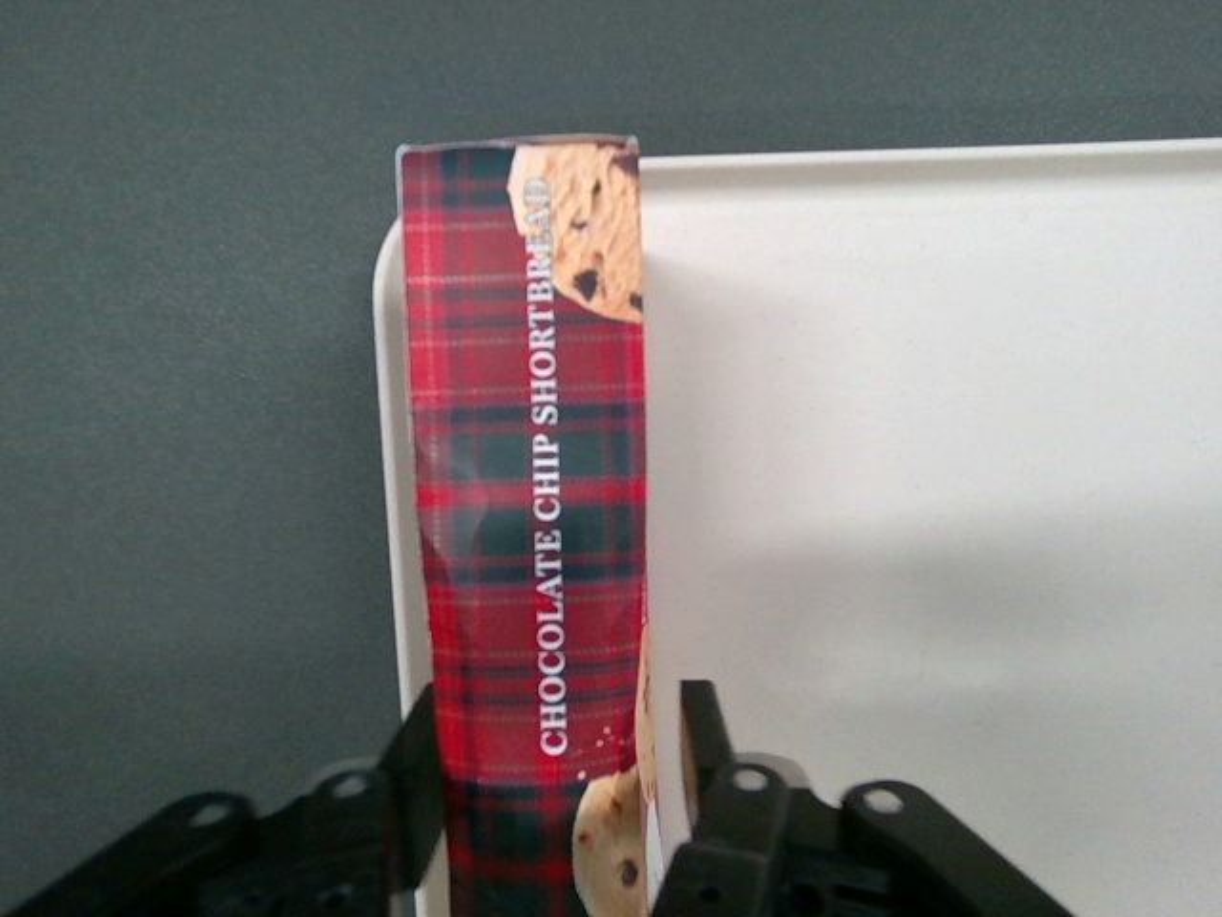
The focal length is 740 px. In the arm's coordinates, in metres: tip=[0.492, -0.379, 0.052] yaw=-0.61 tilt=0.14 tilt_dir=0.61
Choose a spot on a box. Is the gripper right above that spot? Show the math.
Box: at (535, 495)
Going straight down, the gripper lands at: (561, 705)
Error right in the picture ≈ -0.002 m
Error up in the picture ≈ 0.050 m
Picture right, in the arm's axes = (cos(yaw), sin(yaw)) = (cos(-0.61), sin(-0.61)) = (0.820, -0.573)
Picture up, in the arm's axes = (-sin(yaw), cos(yaw)) = (0.573, 0.820)
Move = error right · picture right + error up · picture up = -0.002 · (0.820, -0.573) + 0.050 · (0.573, 0.820) = (0.027, 0.042) m
Goal = tip + move = (0.492, -0.379) + (0.027, 0.042) = (0.519, -0.337) m
Distance to move = √(0.027² + 0.042²) = 0.050 m
Lined up (within 0.02 m)? 0.050 ≥ 0.02, so no
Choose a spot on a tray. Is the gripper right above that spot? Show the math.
Tray: at (917, 478)
Going straight down, the gripper lands at: (561, 705)
Error right in the picture ≈ 0.101 m
Error up in the picture ≈ 0.046 m
Picture right, in the arm's axes = (cos(yaw), sin(yaw)) = (cos(-0.61), sin(-0.61)) = (0.820, -0.573)
Picture up, in the arm's axes = (-sin(yaw), cos(yaw)) = (0.573, 0.820)
Move = error right · picture right + error up · picture up = 0.101 · (0.820, -0.573) + 0.046 · (0.573, 0.820) = (0.109, -0.020) m
Goal = tip + move = (0.492, -0.379) + (0.109, -0.020) = (0.601, -0.399) m
Distance to move = √(0.109² + (-0.020)²) = 0.111 m
Lined up (within 0.02 m)? 0.111 ≥ 0.02, so no
